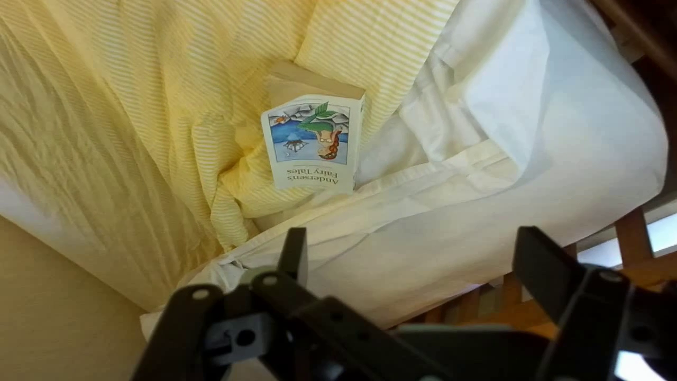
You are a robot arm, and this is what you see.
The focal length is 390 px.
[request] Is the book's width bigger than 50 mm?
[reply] yes
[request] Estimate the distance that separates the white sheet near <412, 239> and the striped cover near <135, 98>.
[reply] Straight-line distance, the white sheet near <412, 239> to the striped cover near <135, 98>: 522 mm.
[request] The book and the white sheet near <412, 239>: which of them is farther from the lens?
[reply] Depth comparison of the book and the white sheet near <412, 239>: the farther is the white sheet.
